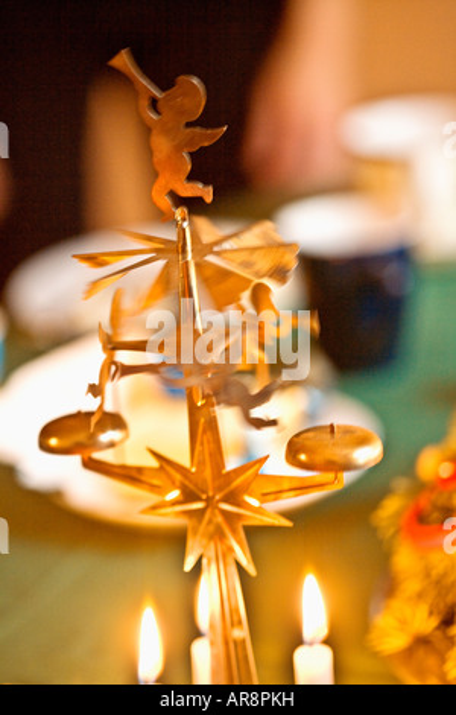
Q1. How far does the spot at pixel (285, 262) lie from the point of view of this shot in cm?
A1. About 36.9 centimeters.

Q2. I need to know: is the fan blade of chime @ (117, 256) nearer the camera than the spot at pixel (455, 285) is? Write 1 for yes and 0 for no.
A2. 1

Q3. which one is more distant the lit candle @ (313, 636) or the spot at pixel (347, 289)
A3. The spot at pixel (347, 289).

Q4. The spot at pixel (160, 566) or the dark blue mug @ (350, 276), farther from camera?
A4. The dark blue mug @ (350, 276).

